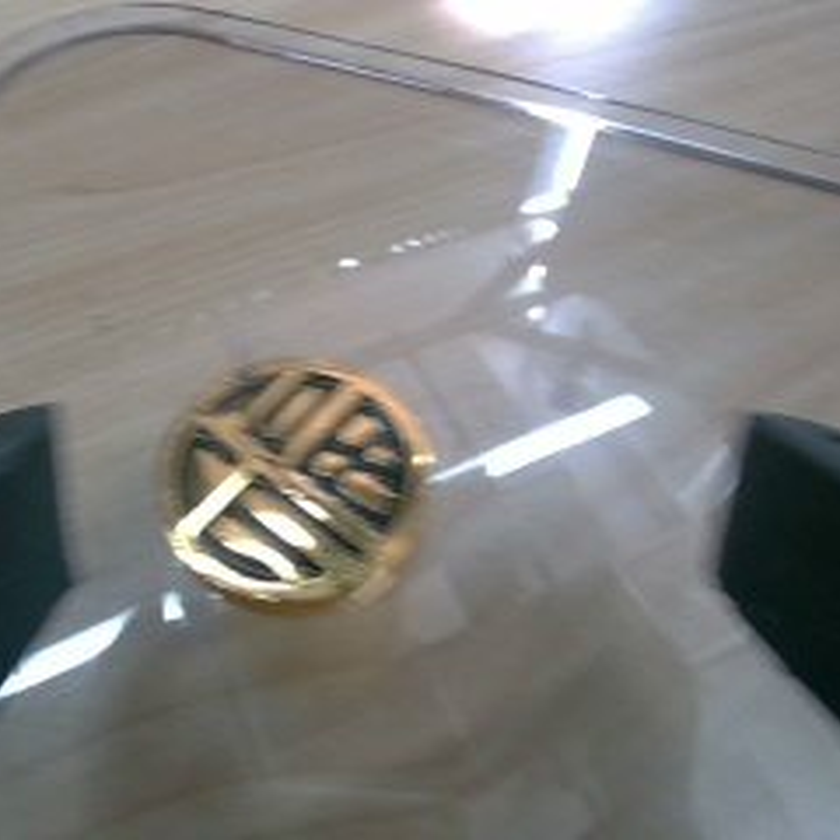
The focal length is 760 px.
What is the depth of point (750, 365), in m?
0.14
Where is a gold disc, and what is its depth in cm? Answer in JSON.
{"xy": [299, 456], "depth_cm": 9.3}
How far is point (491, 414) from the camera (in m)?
0.13
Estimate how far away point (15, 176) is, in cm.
17.1
